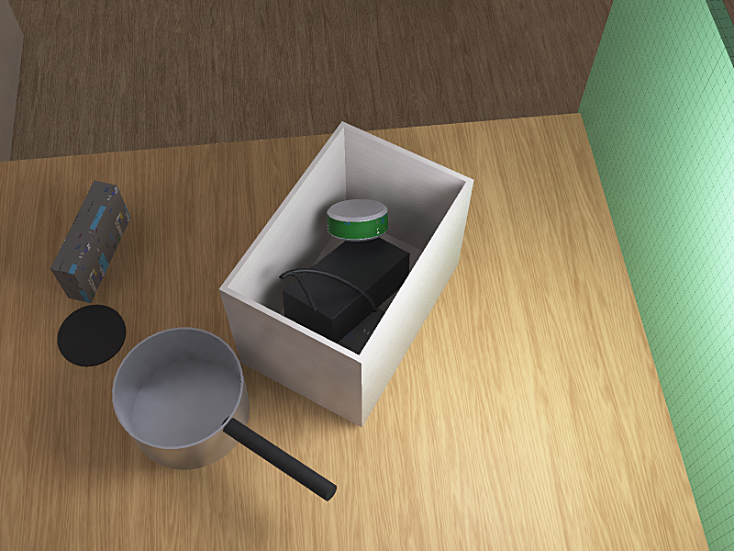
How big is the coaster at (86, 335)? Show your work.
Actual span ≈ 9.7 cm
Opposite edges: (58, 335), (125, 335)
Span in pixels = 125 − 58 = 67 px
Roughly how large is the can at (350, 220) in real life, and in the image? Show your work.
Actual span ≈ 8.2 cm
Opposite edges: (328, 220), (387, 220)
Span in pixels = 387 − 328 = 59 px
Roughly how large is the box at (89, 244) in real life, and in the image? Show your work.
Actual span ≈ 17.5 cm
Opposite edges: (66, 294), (117, 186)
Span in pixels = √((117 − 66)² + (294 − 186)²) = 119 px
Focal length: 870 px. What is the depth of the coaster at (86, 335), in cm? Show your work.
Distance from the camera = focal length × actual span ÷ span in pixels = 870 × 9.7 ÷ 67 = 126.0 cm
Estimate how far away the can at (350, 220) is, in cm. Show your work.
Distance from the camera = focal length × actual span ÷ span in pixels = 870 × 8.2 ÷ 59 = 120.9 cm
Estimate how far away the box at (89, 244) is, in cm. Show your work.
Distance from the camera = focal length × actual span ÷ span in pixels = 870 × 17.5 ÷ 119 = 127.9 cm
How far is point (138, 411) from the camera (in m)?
1.217
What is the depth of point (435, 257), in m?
1.145
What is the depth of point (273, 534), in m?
1.139
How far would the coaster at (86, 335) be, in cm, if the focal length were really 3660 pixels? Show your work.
Distance from the camera = focal length × actual span ÷ span in pixels = 3660 × 9.7 ÷ 67 = 529.9 cm
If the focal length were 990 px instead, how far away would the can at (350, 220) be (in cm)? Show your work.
Distance from the camera = focal length × actual span ÷ span in pixels = 990 × 8.2 ÷ 59 = 137.6 cm
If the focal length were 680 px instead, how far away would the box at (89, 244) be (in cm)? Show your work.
Distance from the camera = focal length × actual span ÷ span in pixels = 680 × 17.5 ÷ 119 = 100.0 cm
